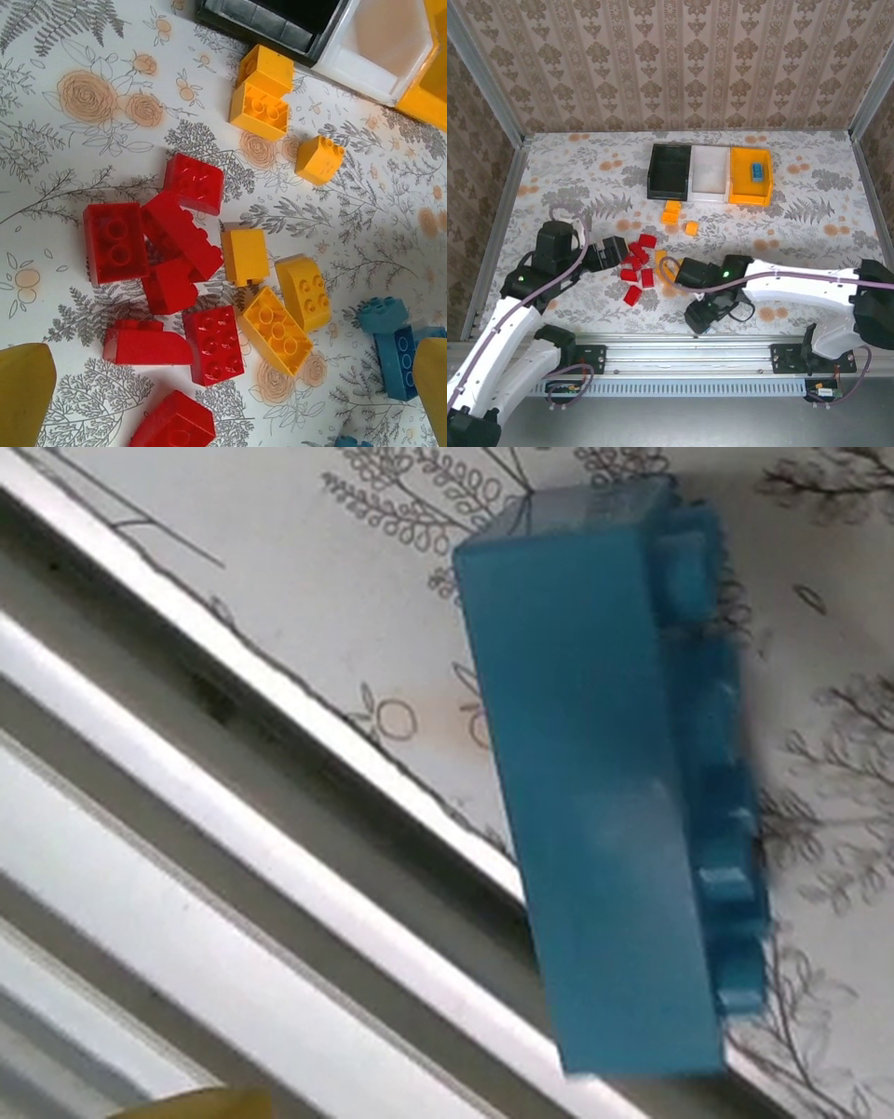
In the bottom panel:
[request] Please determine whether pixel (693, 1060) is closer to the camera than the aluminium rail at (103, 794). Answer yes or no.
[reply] Yes.
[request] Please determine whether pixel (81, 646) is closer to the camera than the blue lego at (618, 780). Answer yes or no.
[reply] No.
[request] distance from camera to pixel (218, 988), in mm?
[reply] Approximately 184 mm.
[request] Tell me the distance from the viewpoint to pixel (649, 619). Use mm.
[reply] Approximately 107 mm.
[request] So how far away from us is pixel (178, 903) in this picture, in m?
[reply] Approximately 0.179 m.
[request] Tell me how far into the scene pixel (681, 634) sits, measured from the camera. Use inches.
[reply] Approximately 4.5 in.
